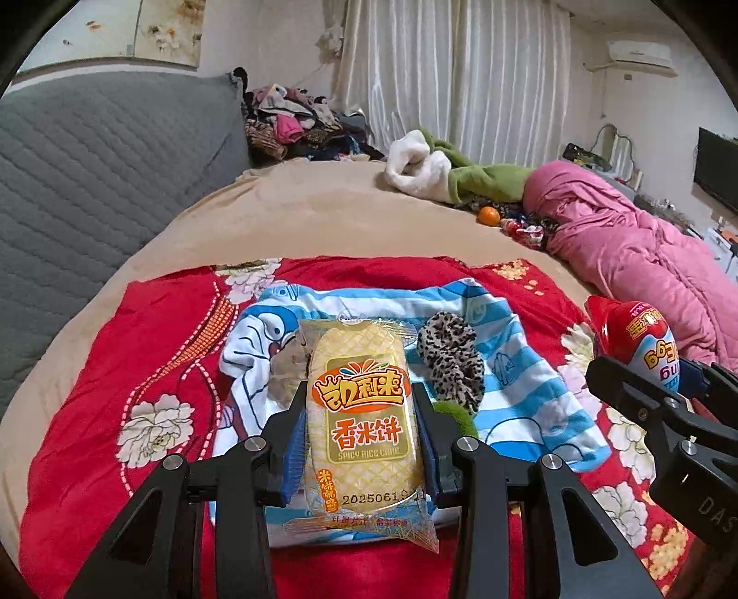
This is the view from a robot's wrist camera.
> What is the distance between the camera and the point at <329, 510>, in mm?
77 mm from the camera.
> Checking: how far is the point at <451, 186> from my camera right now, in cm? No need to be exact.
79 cm or so.
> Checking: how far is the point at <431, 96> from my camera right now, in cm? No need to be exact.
The point at <431, 96> sits about 179 cm away.
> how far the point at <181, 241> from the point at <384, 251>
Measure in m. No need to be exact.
About 0.48 m apart.
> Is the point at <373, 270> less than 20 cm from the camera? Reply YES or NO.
NO
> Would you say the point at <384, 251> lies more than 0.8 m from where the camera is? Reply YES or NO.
NO
